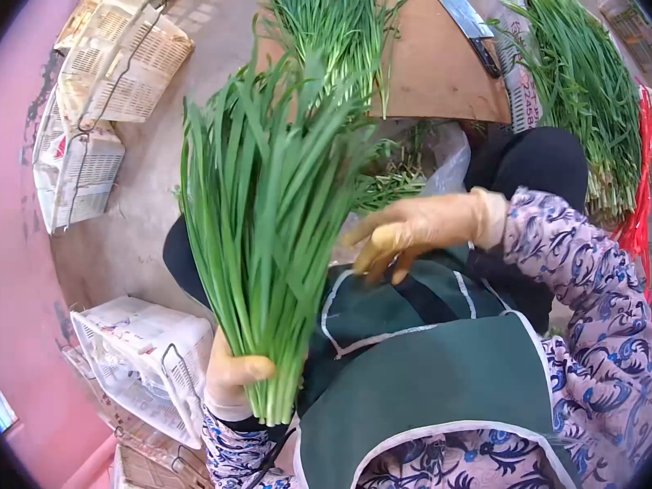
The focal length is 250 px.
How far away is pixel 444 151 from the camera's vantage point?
1.847 ft

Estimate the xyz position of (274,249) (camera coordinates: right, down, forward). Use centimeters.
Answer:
(-3.9, 0.4, 18.9)

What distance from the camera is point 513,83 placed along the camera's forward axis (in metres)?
0.363

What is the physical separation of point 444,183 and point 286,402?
0.486 metres

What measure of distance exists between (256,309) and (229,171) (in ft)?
0.394

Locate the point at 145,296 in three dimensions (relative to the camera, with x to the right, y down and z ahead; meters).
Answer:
(-0.786, 0.232, 0.878)

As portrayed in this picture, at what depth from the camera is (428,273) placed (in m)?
0.328

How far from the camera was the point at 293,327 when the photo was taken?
0.196 m

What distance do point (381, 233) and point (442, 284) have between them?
0.169 metres

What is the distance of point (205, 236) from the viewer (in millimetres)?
204

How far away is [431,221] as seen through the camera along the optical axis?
0.685 feet

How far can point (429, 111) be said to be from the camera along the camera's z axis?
1.417 ft

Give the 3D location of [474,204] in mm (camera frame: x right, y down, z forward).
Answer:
(139, -37, 205)

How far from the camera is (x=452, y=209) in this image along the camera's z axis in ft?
0.684

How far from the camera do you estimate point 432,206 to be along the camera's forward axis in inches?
8.67
